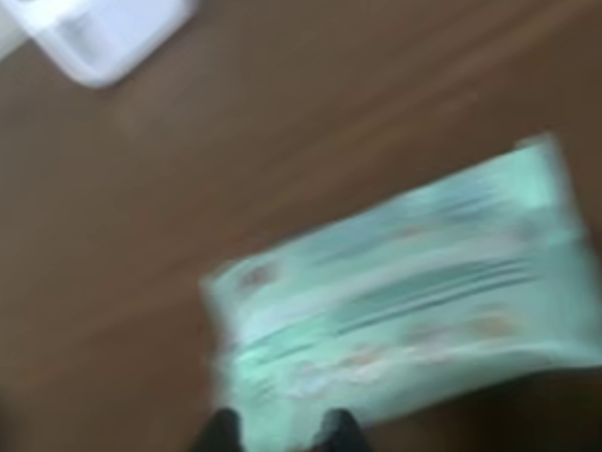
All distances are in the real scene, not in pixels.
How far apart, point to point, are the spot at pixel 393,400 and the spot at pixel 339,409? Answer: Taking depth into account, the spot at pixel 393,400 and the spot at pixel 339,409 are 1.6 centimeters apart.
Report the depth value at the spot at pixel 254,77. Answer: The distance between the lens and the spot at pixel 254,77 is 35.7 centimeters.
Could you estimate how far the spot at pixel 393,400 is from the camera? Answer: The spot at pixel 393,400 is at a depth of 20.5 centimeters.
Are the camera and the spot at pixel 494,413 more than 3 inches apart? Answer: yep
